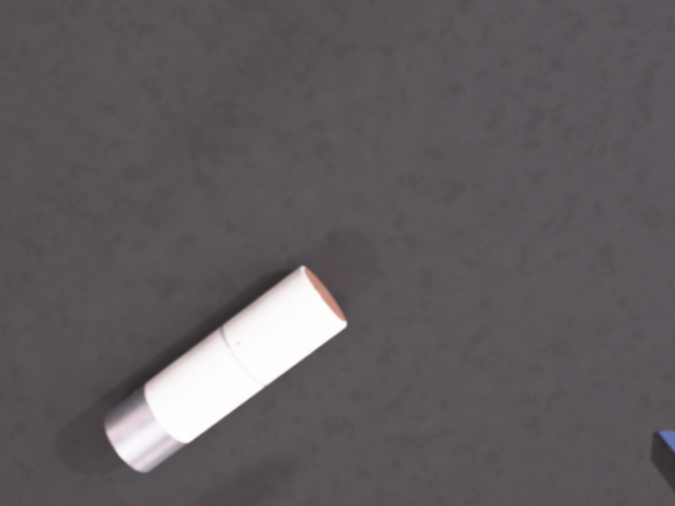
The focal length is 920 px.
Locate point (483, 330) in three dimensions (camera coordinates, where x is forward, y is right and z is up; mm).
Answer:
(191, 30, -16)

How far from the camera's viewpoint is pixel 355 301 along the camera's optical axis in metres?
0.187

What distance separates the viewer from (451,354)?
0.192 meters

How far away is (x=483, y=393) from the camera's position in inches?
7.69

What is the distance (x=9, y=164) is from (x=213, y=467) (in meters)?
0.075

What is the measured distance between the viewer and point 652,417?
0.658 ft

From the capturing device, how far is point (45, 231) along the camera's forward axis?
0.177 m

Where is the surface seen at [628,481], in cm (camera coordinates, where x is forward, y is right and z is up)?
(20.4, 6.3, -4.9)

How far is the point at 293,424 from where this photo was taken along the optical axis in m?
0.193

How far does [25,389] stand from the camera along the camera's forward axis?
0.186 meters

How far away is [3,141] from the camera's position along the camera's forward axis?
0.562 feet

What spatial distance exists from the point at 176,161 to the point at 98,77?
21 millimetres
